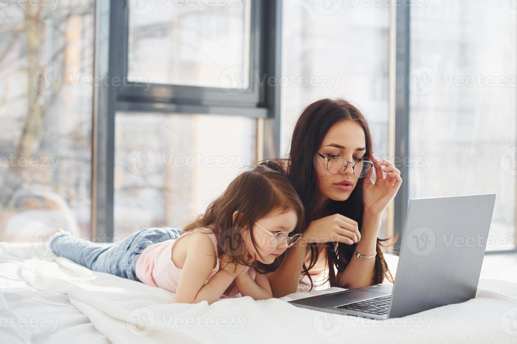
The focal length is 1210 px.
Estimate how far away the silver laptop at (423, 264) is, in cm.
229.5
